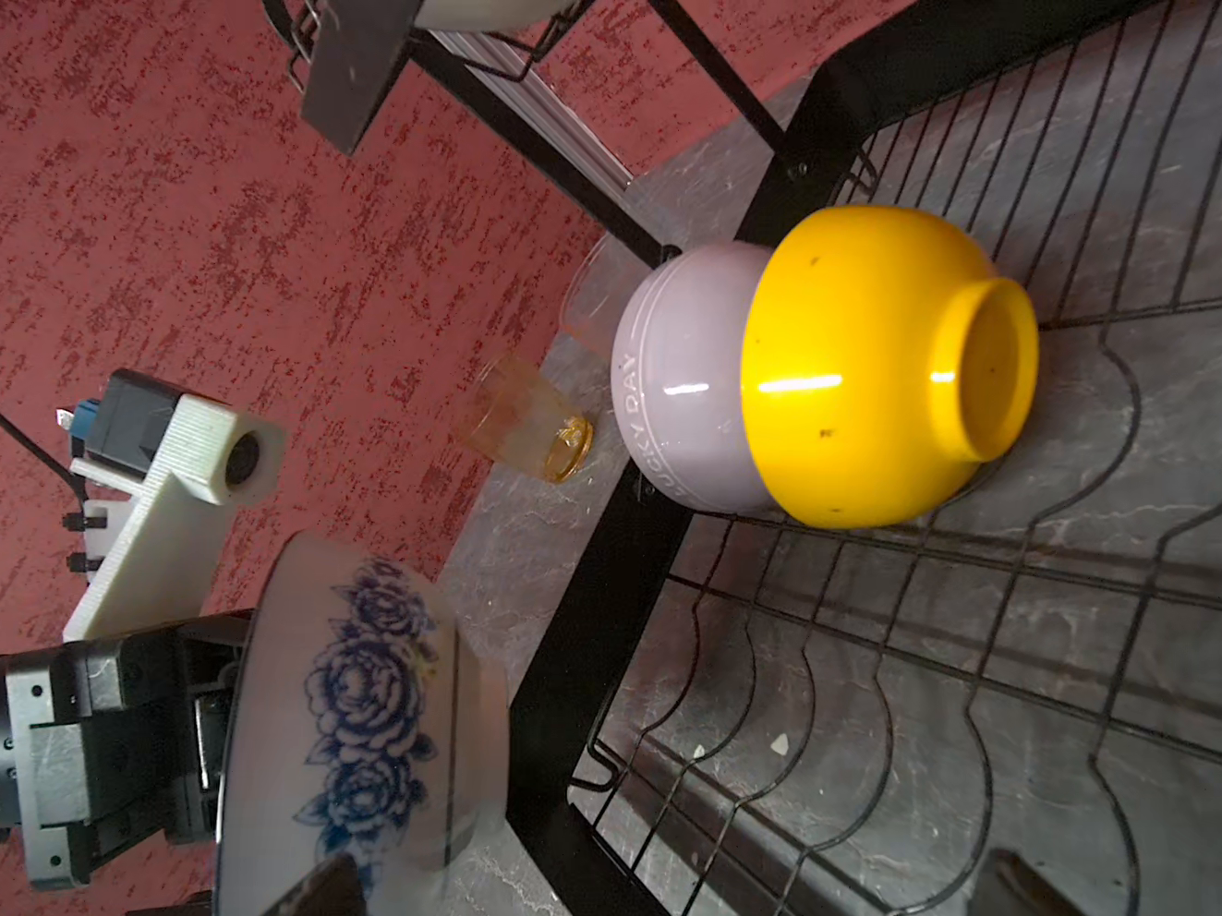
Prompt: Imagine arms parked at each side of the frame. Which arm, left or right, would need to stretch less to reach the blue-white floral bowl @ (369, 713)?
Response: Left.

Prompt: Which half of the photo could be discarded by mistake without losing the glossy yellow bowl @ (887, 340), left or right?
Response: Left.

